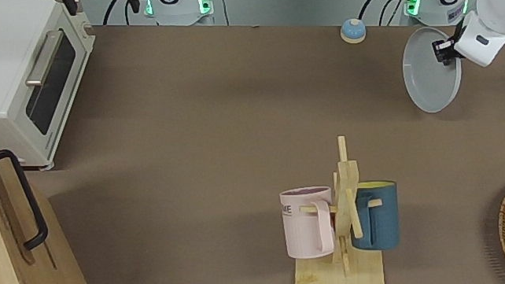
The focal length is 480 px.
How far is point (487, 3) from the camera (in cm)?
77.7
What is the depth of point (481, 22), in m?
0.797
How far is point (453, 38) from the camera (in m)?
0.902
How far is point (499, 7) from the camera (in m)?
0.747
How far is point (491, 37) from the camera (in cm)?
80.5
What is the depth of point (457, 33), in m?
0.888
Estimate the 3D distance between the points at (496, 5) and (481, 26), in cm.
5.8
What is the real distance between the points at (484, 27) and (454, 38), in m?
0.103
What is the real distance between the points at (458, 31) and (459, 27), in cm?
0.9
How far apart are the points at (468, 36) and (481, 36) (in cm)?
2.1
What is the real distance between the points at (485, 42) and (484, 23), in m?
0.032
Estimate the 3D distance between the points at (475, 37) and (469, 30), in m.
0.016
